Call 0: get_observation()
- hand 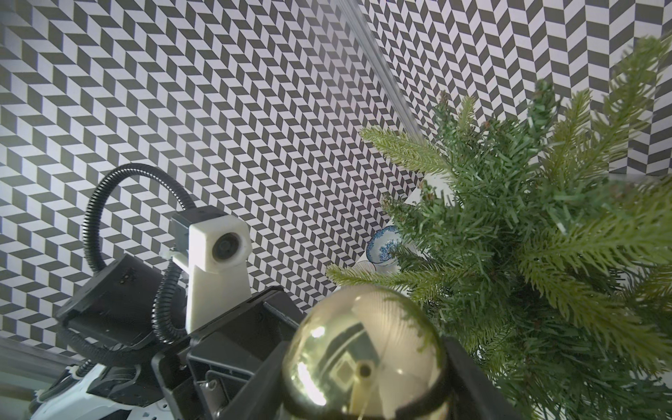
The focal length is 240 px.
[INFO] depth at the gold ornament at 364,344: 7 centimetres
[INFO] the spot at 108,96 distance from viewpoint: 46 centimetres
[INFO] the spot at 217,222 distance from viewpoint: 16 centimetres
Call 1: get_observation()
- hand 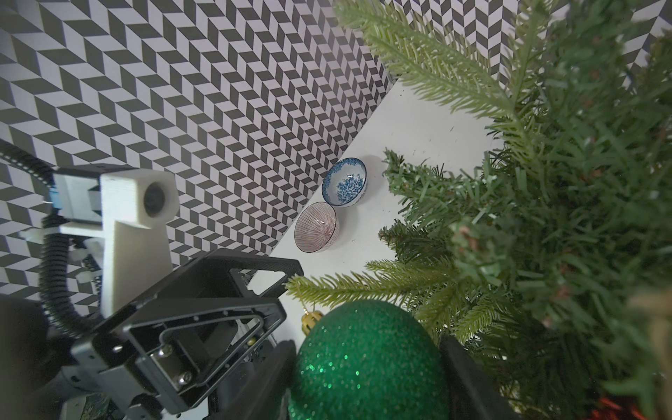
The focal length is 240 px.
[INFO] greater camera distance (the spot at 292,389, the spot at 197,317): The spot at 197,317
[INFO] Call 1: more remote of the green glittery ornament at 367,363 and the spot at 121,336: The spot at 121,336
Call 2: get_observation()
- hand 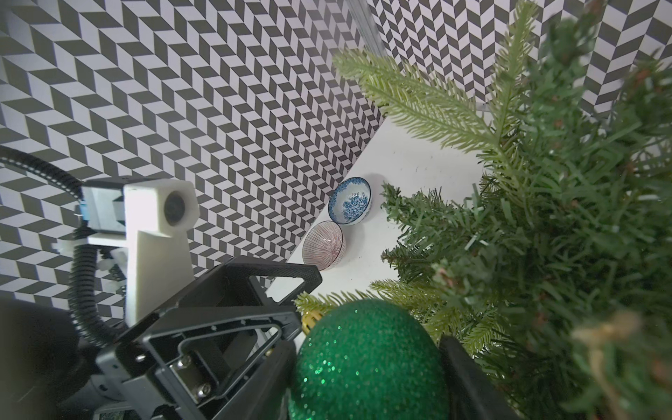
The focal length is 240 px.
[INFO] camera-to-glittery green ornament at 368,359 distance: 7 centimetres
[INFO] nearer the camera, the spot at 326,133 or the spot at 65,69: The spot at 65,69
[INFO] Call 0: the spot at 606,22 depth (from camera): 33 centimetres
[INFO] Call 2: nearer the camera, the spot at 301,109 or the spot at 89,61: The spot at 89,61
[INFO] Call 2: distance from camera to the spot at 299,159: 66 centimetres
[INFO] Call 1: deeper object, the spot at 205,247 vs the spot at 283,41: The spot at 205,247
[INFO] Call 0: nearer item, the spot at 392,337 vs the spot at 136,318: The spot at 392,337
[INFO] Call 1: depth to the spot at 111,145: 41 centimetres
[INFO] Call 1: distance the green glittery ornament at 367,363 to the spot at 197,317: 12 centimetres
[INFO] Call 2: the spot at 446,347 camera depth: 9 centimetres
